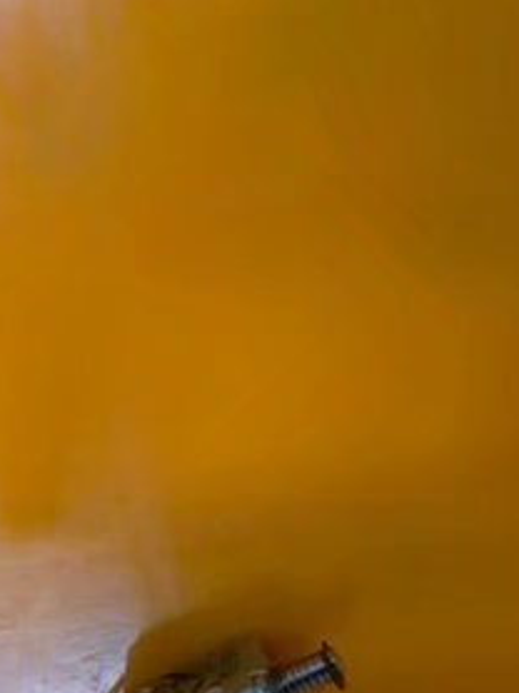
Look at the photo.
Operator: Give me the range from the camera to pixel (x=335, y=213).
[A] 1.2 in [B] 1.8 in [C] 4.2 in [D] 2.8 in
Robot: [C]
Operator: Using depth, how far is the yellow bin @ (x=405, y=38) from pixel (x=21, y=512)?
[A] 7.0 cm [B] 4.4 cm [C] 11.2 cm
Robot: [A]
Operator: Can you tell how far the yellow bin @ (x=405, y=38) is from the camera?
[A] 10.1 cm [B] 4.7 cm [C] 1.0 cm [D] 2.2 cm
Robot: [A]
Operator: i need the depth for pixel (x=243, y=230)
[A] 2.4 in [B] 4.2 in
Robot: [B]
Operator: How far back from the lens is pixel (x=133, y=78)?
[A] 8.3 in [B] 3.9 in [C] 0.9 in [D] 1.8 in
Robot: [B]
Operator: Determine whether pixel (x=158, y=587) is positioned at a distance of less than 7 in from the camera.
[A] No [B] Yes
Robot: [B]
